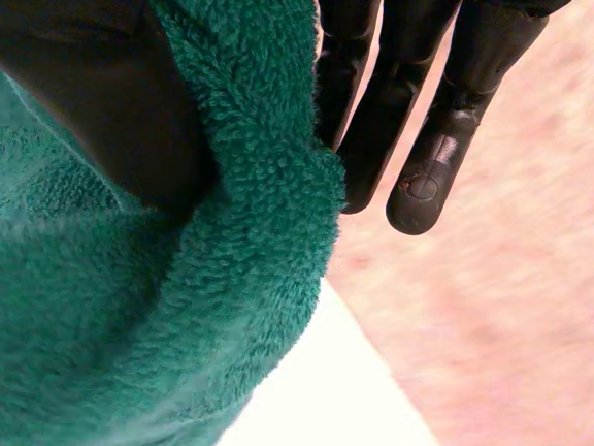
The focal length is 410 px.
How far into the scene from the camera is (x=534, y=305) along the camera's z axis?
558 millimetres

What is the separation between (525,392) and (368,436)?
0.241 m

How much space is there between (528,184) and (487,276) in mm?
138

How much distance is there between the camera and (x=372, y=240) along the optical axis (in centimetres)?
64.7

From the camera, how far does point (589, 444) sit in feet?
1.773

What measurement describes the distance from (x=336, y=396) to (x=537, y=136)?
43.0cm

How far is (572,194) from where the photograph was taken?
0.534 meters

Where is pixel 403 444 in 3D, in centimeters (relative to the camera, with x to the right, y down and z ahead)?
(14.6, 30.3, 55.7)

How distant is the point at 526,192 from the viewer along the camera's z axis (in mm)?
556

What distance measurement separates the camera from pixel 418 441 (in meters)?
0.597

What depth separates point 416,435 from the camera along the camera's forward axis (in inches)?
23.82

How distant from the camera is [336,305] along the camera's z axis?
0.667 metres

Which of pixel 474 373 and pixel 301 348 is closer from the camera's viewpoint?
pixel 301 348

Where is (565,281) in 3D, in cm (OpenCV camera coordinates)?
(35.6, 7.7, 54.2)

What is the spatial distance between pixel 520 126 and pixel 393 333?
1.152 feet

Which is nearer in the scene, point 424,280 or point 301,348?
point 301,348
